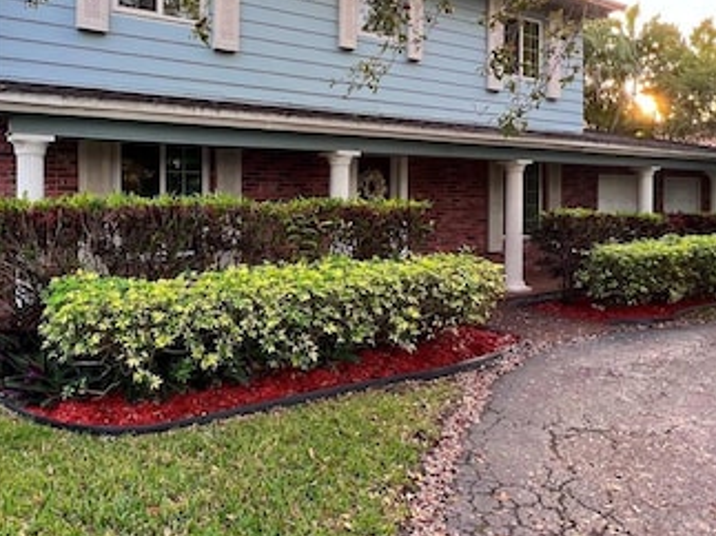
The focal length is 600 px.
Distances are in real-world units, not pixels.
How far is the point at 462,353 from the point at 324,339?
1.76 m

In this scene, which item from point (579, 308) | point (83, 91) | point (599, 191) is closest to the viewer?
point (83, 91)

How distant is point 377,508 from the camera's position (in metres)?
3.68

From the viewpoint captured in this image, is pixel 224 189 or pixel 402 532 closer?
pixel 402 532

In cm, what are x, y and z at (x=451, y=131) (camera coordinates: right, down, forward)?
(138, -221, 994)

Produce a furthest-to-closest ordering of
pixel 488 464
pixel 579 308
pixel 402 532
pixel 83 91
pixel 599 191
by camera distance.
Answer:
pixel 599 191 > pixel 579 308 > pixel 83 91 > pixel 488 464 > pixel 402 532

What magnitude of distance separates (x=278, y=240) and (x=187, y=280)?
1.30 metres

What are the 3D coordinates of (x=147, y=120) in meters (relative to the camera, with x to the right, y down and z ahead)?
(-2.38, -1.66, 6.34)

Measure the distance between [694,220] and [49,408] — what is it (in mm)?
12568

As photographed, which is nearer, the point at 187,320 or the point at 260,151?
the point at 187,320

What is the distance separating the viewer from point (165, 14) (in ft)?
24.3

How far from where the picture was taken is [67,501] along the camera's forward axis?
3246 millimetres

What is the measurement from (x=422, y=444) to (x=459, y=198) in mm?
8606

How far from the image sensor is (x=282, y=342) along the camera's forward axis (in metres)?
5.42

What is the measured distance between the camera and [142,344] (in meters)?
4.55

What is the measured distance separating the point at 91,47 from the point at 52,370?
4.21 m

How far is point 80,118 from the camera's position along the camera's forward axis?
586 centimetres

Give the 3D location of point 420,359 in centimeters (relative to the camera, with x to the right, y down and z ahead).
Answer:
(55, 90, 659)

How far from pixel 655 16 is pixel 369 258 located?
26849 millimetres

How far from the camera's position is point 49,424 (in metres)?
4.28

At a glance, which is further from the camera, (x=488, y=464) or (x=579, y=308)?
(x=579, y=308)

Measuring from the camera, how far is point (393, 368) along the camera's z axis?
6276mm

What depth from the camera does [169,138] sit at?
673cm
